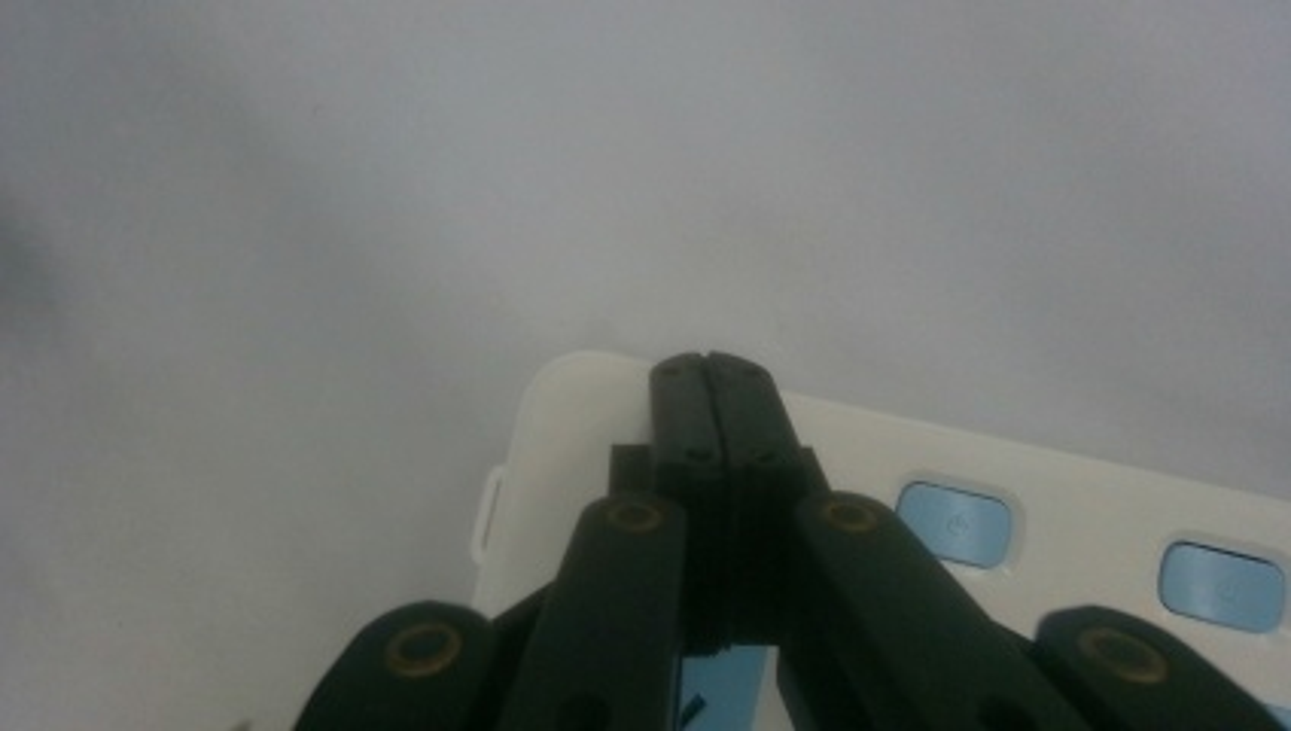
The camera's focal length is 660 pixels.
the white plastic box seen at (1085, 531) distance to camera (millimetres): 105
